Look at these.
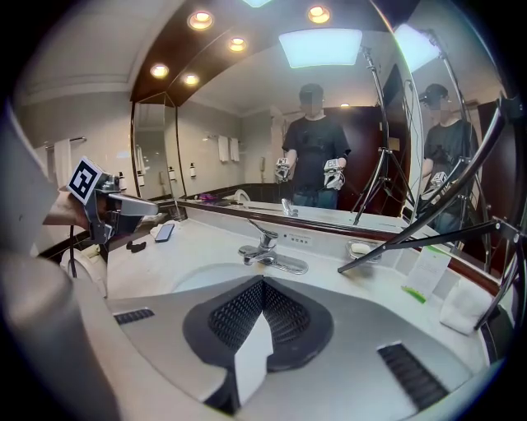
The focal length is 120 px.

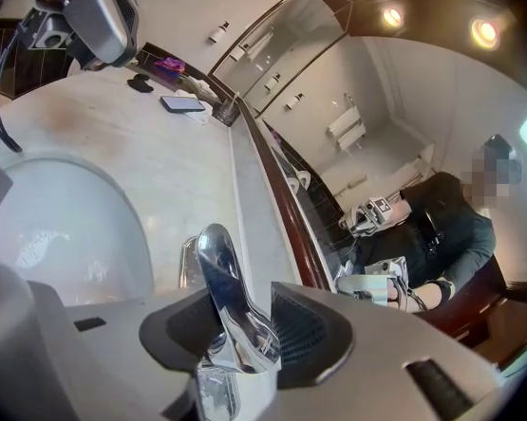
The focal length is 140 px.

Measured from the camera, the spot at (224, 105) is 0.645 metres away.
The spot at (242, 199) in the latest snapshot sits 0.337 metres from the camera.
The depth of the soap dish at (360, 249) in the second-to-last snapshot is 0.289 metres.
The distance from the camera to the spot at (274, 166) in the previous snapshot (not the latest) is 1.906 metres.
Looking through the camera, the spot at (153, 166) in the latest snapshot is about 0.216 metres away.
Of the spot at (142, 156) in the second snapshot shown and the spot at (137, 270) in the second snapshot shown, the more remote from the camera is the spot at (142, 156) in the second snapshot shown.
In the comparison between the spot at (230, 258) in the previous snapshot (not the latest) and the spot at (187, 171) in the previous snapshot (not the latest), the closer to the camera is the spot at (230, 258) in the previous snapshot (not the latest).
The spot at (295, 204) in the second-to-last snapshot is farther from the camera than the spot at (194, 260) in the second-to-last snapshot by 0.676 metres.
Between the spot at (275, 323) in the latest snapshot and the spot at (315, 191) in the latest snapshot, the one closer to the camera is the spot at (275, 323) in the latest snapshot.
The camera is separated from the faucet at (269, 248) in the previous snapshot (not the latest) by 0.377 metres.
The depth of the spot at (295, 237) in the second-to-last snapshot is 0.448 metres.
